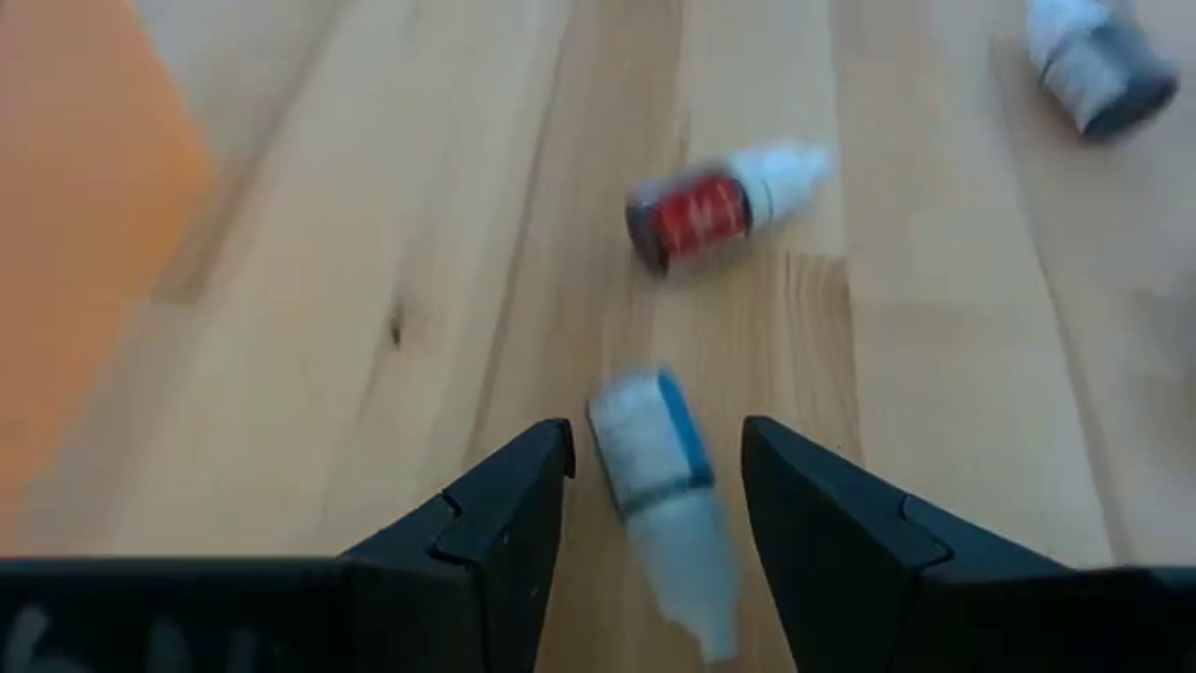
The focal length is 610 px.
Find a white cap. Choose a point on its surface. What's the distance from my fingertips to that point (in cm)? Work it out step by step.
Where the fingertips would meet: at (657, 448), depth ≈ 11.0 cm
White cap: at (778, 171), depth ≈ 13.6 cm
Forward = object depth − fingertip depth = 13.6 − 11.0 = 2.6 cm
Right of the fingertips ≈ 3.0 cm
Down from the fingertips ≈ -5.8 cm
Distance = √(forward² + right² + down²) = √(2.6² + 3.0² + (-5.8)²) = 7.0 cm
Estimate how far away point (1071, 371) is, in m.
0.125
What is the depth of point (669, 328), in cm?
13.5
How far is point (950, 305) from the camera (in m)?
0.134
